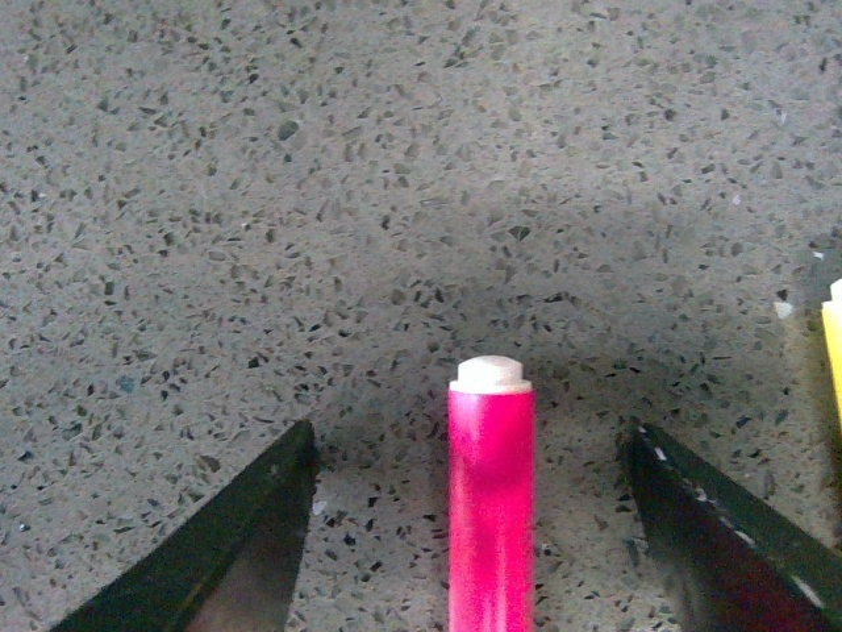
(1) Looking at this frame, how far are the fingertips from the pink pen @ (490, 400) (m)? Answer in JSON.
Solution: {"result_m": 0.013}
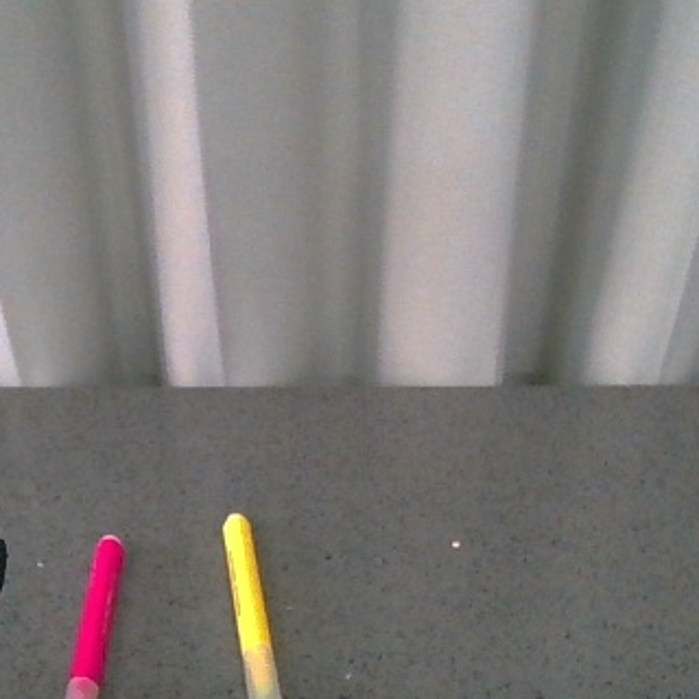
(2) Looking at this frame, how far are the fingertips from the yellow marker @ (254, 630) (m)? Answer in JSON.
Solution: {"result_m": 0.364}
